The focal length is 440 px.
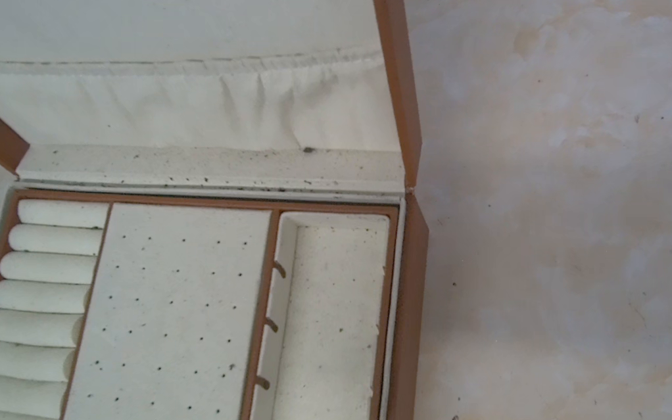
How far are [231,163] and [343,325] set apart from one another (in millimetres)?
94

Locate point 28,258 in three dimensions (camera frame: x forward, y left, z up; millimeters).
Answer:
(251, 152, -24)

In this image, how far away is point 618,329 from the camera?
20.6cm

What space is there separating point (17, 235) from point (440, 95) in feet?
0.790

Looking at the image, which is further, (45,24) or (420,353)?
(420,353)

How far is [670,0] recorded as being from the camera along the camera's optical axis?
0.243m

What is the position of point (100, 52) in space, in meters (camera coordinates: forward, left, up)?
(0.213, 0.097, 0.061)

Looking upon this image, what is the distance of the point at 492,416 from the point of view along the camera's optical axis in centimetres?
21.5

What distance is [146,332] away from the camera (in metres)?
0.220

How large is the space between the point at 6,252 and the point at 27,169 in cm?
4.2

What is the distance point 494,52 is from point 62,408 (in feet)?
0.949

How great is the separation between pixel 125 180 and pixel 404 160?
5.78 inches

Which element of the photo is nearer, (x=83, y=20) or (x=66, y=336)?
(x=83, y=20)

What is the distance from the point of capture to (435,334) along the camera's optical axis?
0.234 m

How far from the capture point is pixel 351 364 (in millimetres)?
198

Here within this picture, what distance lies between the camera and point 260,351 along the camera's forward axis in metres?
0.199

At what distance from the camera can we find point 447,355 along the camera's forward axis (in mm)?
229

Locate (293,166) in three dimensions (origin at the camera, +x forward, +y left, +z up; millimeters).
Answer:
(222, 19, 18)

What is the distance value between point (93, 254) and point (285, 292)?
0.104 meters

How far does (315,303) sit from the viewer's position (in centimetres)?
20.9
